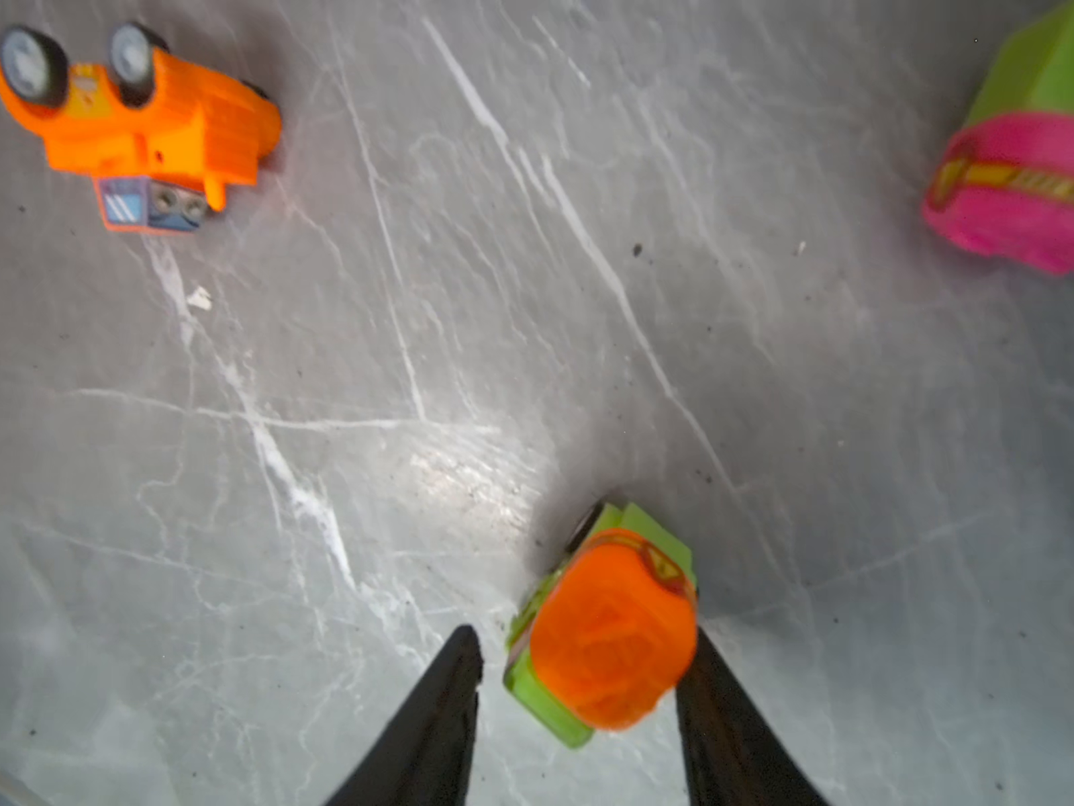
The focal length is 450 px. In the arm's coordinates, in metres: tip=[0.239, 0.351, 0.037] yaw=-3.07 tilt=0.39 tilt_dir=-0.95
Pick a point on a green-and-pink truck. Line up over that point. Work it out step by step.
Green-and-pink truck: at (1063, 189)
Going straight down, the gripper lands at: (589, 587)
Error right in the image ≈ 0.075 m
Error up in the image ≈ 0.082 m
Image right, in the arm's axes = (cos(yaw), sin(yaw)) = (cos(-3.07), sin(-3.07)) = (-0.997, -0.072)
Image up, in the arm's axes = (-sin(yaw), cos(yaw)) = (0.072, -0.997)
Move = error right × image right + error up × image up = 0.075 × (-0.997, -0.072) + 0.082 × (0.072, -0.997) = (-0.069, -0.087) m
Goal = tip + move = (0.239, 0.351) + (-0.069, -0.087) = (0.170, 0.264) m
Length of the move = √((-0.069)² + (-0.087)²) = 0.111 m
Lined up before moving (within 0.02 m)? 0.111 ≥ 0.02, so no
